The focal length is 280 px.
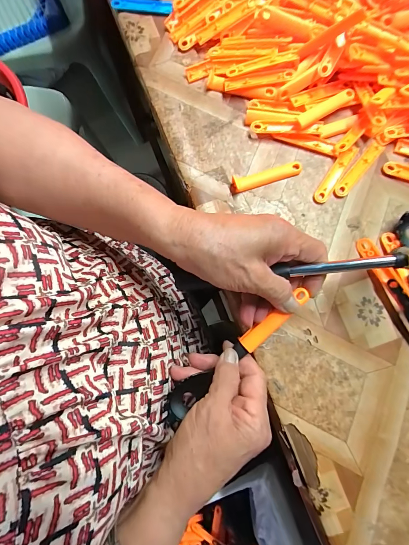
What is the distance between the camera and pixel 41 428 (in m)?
0.151

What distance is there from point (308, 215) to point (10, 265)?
0.868 ft

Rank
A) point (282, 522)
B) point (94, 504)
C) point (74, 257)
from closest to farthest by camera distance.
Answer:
point (94, 504), point (74, 257), point (282, 522)

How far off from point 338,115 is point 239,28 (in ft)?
0.484

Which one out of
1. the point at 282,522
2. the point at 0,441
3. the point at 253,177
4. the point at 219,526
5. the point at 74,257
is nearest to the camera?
the point at 0,441

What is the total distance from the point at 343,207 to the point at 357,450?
234mm

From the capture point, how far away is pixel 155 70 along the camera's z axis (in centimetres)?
32.4

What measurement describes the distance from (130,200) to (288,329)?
0.187 meters

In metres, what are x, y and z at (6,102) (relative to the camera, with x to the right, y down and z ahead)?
(-0.174, -0.149, 0.243)

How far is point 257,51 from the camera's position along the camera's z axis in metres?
0.301

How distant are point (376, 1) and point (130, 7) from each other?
0.272m

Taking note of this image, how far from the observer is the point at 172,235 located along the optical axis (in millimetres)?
207

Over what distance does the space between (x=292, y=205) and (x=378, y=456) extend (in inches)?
9.80

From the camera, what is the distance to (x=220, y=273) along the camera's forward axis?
8.21 inches

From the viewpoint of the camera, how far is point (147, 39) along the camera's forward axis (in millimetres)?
329

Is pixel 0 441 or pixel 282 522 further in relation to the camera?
pixel 282 522

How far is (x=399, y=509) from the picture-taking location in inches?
9.45

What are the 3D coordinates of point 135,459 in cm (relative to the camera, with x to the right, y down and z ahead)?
(-5.4, 14.6, 21.6)

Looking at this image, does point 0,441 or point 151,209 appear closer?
point 0,441

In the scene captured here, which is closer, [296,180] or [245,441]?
[245,441]

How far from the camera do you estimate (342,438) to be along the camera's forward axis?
25.3cm

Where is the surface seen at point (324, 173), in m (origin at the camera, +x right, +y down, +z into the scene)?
(0.129, -0.107, 0.298)

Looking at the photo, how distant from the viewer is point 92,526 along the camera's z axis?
0.166 m
